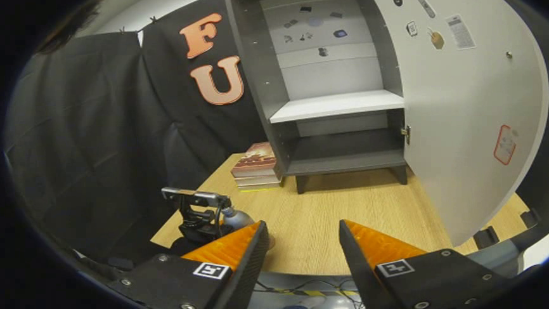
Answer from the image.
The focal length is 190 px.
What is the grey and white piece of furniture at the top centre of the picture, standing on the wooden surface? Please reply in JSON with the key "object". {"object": "cabinet"}
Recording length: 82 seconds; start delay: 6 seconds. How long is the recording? 82 seconds
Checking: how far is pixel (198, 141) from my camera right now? 1.069 m.
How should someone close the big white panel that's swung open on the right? Swing it slowly, keeping fingers clear
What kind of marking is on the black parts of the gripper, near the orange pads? Black-and-white square markers
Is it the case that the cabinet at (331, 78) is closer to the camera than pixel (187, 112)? Yes.
